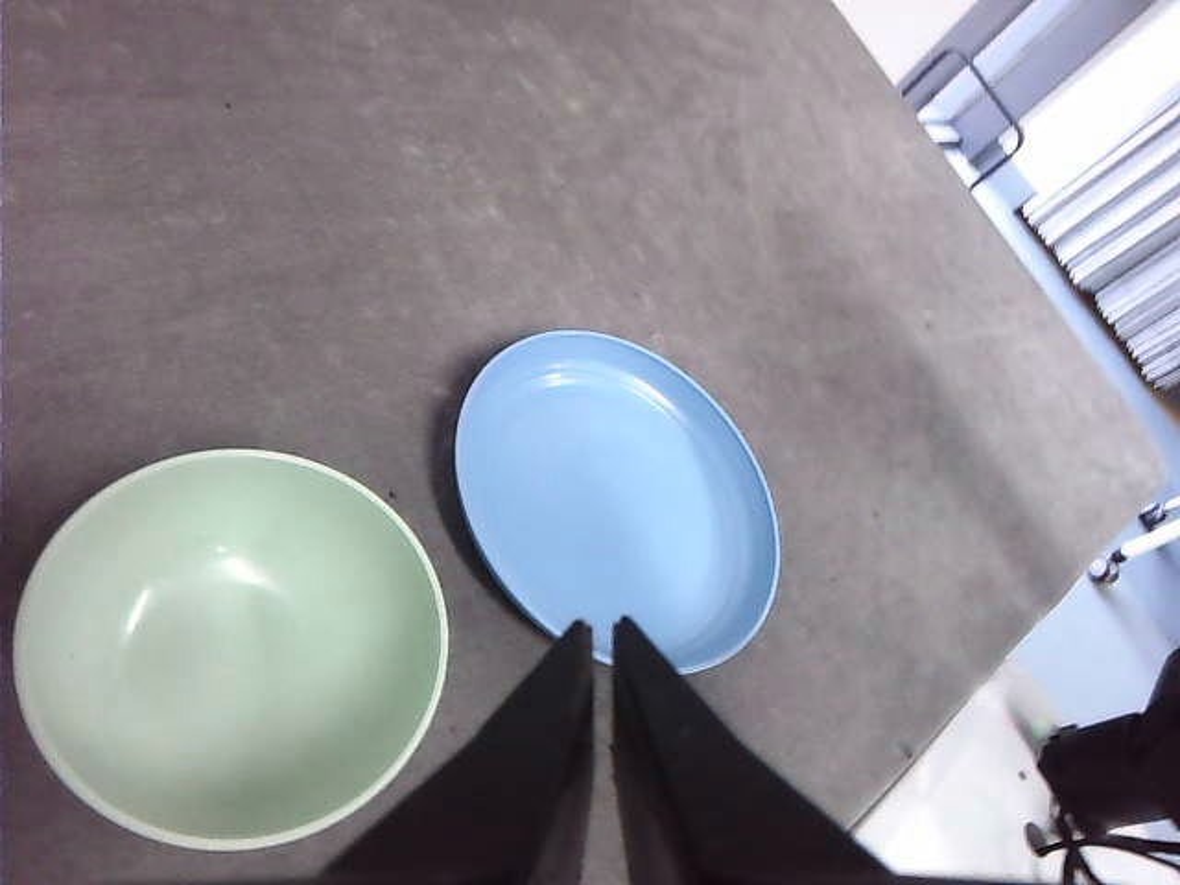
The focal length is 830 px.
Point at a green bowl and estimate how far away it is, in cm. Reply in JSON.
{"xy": [231, 640], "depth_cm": 32.2}
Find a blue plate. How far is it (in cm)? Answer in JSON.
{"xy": [616, 496], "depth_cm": 46.1}
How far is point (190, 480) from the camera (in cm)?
30.9
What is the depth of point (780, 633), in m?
0.484
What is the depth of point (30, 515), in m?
0.319
